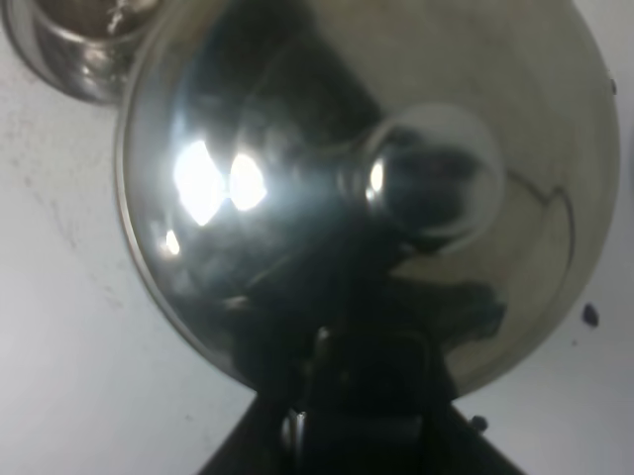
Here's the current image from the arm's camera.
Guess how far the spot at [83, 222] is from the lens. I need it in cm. 25.0 centimetres
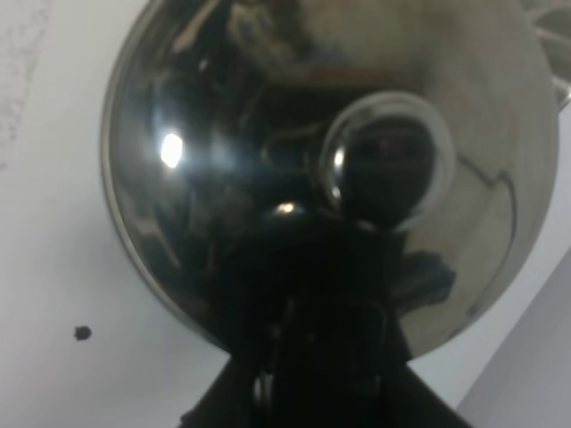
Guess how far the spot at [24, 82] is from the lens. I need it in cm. 16.7 centimetres
